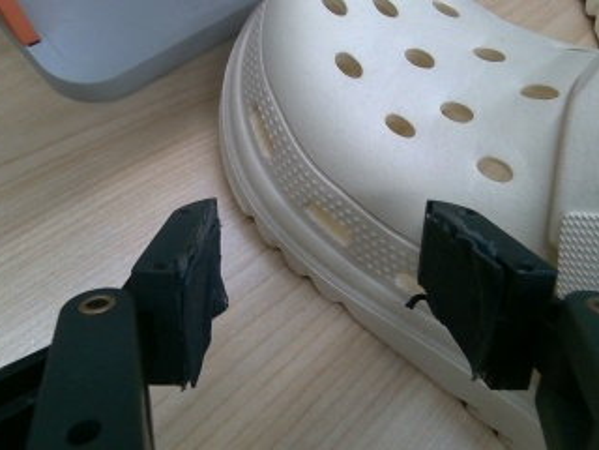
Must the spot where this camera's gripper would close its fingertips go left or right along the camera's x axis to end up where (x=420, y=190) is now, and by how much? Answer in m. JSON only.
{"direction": "right", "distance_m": 0.029}

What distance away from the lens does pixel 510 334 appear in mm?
74

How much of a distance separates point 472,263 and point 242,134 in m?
0.10

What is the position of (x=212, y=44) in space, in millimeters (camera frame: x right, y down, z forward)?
(-41, -85, 189)

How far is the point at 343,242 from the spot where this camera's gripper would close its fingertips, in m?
0.03

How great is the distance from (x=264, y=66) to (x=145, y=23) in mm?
82

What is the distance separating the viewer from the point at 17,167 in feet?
0.49

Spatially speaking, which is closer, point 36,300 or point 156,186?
point 36,300

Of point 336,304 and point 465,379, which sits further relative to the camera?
point 336,304

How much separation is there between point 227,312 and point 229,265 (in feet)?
0.06

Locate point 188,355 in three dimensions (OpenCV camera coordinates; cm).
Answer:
(-2.1, 2.4, 7.4)

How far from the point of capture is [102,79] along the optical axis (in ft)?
0.52

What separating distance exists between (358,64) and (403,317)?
0.08 meters

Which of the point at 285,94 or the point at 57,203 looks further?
the point at 57,203

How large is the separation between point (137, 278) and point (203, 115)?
0.399 feet

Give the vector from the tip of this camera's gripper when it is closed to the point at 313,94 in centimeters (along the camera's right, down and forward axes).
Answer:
(-0.1, -4.1, 1.2)

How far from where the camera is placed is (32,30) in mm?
155

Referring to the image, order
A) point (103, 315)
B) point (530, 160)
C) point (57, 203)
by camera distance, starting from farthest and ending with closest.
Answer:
point (57, 203) → point (530, 160) → point (103, 315)

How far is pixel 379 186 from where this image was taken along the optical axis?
12.0cm

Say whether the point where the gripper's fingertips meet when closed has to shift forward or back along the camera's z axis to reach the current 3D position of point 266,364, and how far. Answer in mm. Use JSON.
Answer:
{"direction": "forward", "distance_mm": 34}

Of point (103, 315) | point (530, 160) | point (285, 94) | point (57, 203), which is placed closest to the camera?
point (103, 315)

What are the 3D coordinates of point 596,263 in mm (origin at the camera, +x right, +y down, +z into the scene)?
(66, 9, 94)

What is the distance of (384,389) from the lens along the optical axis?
0.501 feet

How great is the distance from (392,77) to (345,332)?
3.64 inches

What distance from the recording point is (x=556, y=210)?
99mm

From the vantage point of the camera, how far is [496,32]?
0.13 metres

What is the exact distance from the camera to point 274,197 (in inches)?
5.66
